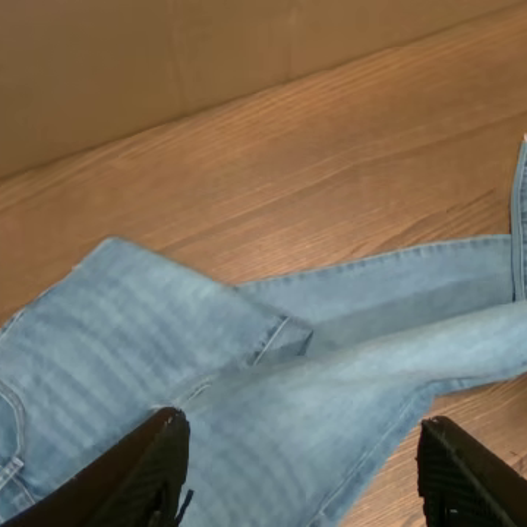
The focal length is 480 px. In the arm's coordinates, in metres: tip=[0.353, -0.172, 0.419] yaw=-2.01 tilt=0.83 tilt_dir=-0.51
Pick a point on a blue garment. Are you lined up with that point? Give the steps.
Blue garment: at (303, 360)
Going straight down, the gripper lands at: (271, 444)
Gap right in the image ≈ 0.032 m
Gap up in the image ≈ 0.087 m
Image right, in the arm's axes = (cos(yaw), sin(yaw)) = (cos(-2.01), sin(-2.01)) = (-0.425, -0.905)
Image up, in the arm's axes = (-sin(yaw), cos(yaw)) = (0.905, -0.425)
Move = gap right · image right + gap up · image up = 0.032 · (-0.425, -0.905) + 0.087 · (0.905, -0.425) = (0.065, -0.066) m
New position = tip + move = (0.353, -0.172) + (0.065, -0.066) = (0.418, -0.238) m
Distance to move = √(0.065² + (-0.066)²) = 0.093 m
Lined up (within 0.02 m)? 0.093 ≥ 0.02, so no
